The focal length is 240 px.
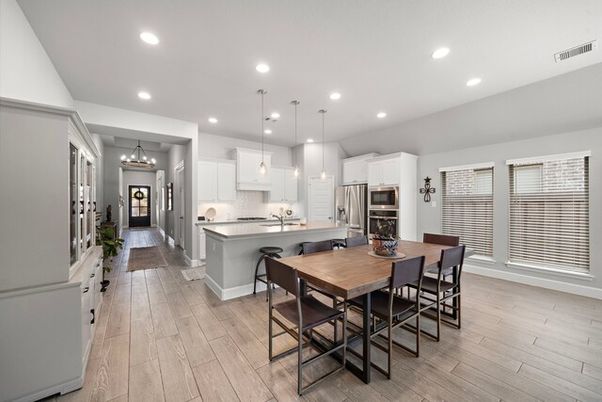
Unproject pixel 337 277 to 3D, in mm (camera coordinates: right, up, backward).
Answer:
(276, -580, -1825)

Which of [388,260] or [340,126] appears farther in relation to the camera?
[340,126]

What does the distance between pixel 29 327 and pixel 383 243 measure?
2843mm

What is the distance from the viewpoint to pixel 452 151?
482 cm

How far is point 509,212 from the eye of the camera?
421cm

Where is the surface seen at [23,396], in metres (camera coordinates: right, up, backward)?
(-1.80, -1.27, -1.55)

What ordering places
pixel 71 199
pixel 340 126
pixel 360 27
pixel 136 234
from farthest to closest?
pixel 136 234, pixel 340 126, pixel 360 27, pixel 71 199

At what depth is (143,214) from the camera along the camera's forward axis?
12.3 m

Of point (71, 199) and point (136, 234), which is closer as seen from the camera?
point (71, 199)

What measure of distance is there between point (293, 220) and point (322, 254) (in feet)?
13.4

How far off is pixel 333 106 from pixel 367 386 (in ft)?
12.4

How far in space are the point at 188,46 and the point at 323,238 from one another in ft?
11.0

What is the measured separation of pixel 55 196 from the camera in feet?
5.40

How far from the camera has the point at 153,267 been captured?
4.86 meters

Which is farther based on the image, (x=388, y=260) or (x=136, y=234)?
(x=136, y=234)

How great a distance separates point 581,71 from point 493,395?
12.3ft

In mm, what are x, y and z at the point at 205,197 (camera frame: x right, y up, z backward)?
(-2174, 86, -5461)

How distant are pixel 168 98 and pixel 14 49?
185cm

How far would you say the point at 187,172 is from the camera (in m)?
5.23

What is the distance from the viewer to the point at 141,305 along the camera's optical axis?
123 inches

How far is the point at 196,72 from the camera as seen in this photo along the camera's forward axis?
3.01 meters

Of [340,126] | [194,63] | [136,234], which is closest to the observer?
[194,63]

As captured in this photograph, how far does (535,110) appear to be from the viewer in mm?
3498
